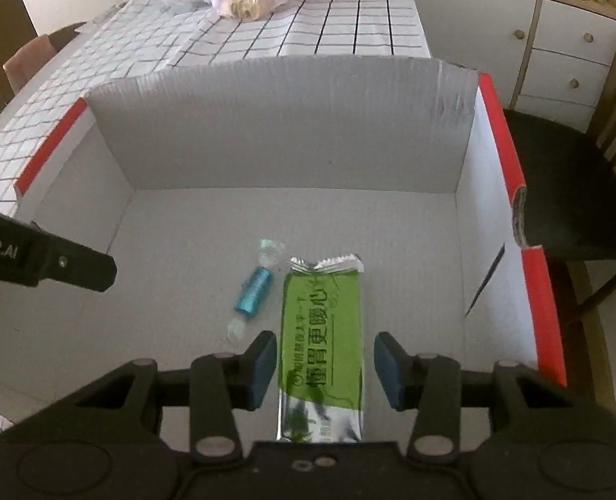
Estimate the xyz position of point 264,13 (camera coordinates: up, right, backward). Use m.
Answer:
(0.369, -0.073, -0.493)

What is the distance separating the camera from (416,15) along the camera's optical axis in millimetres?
460

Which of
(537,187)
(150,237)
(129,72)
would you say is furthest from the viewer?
(537,187)

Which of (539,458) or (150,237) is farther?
(150,237)

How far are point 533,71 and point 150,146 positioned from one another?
0.832 metres

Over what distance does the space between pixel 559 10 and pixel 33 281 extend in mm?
915

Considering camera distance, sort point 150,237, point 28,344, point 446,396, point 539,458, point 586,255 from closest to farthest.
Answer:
1. point 539,458
2. point 446,396
3. point 28,344
4. point 150,237
5. point 586,255

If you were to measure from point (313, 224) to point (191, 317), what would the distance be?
0.345ft

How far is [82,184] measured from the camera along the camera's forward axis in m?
0.234

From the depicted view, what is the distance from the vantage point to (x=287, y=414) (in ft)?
0.555

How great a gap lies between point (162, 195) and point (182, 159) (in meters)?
0.045

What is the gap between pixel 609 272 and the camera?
0.709 metres

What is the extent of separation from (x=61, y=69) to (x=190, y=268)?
62.6 cm

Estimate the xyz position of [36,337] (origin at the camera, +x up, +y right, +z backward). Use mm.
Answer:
(-57, -180, -191)

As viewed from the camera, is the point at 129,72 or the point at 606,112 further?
the point at 606,112

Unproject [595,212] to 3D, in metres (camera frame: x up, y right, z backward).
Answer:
(0.081, 0.598, -0.599)

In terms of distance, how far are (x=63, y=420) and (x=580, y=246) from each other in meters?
0.760

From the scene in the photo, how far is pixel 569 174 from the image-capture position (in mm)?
662

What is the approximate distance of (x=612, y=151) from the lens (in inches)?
25.84

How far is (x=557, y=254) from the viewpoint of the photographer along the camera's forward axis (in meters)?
0.578

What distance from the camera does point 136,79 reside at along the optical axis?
0.213m

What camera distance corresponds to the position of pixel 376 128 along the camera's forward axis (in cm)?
22.2

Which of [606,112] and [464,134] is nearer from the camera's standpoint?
[464,134]
